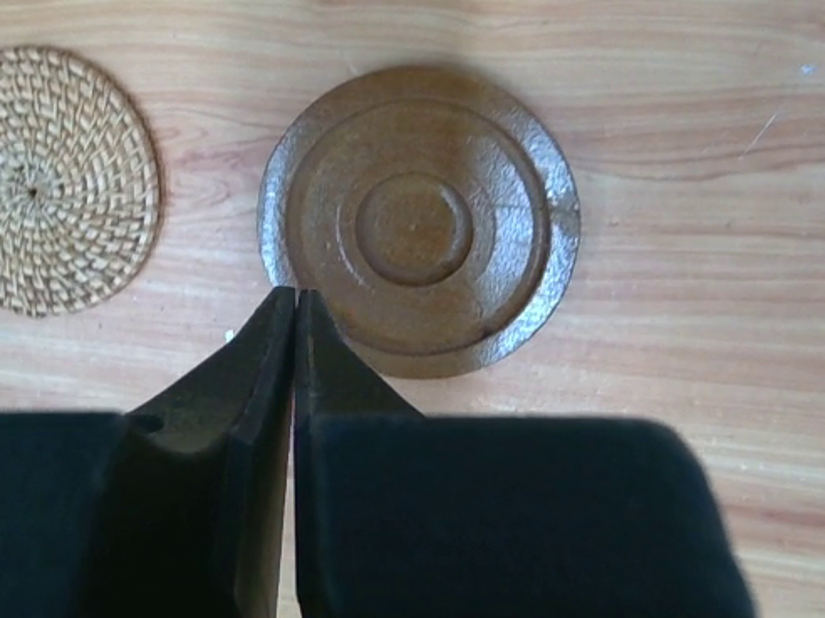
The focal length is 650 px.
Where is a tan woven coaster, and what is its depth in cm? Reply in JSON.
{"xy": [36, 153], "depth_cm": 25.3}
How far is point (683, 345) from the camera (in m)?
0.221
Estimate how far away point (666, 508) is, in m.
0.031
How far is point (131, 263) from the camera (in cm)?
25.3
